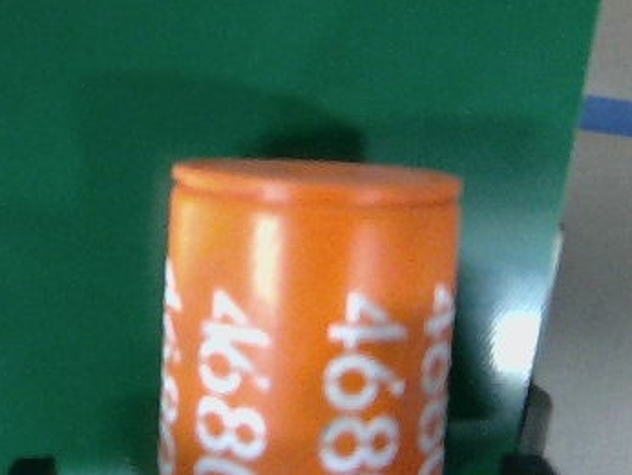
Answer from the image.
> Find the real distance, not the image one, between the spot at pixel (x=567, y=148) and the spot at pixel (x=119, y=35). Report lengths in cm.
Looks like 8.7 cm.
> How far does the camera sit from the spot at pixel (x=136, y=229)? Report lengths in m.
Roughly 0.151 m.
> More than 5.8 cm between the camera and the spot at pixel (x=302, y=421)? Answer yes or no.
yes
